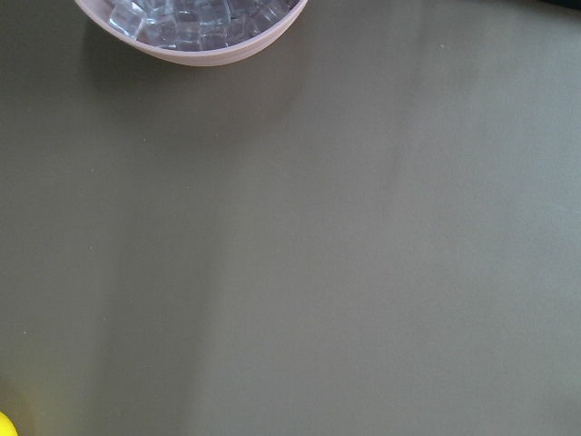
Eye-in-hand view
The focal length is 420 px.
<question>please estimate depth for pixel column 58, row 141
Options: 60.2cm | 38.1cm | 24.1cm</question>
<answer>38.1cm</answer>
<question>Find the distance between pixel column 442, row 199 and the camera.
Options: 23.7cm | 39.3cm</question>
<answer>39.3cm</answer>
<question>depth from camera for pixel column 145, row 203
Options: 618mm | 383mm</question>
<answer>383mm</answer>
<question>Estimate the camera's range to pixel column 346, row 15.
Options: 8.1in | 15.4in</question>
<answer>15.4in</answer>
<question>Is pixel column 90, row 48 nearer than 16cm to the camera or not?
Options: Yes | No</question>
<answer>No</answer>
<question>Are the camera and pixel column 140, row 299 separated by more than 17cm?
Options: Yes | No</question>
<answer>Yes</answer>
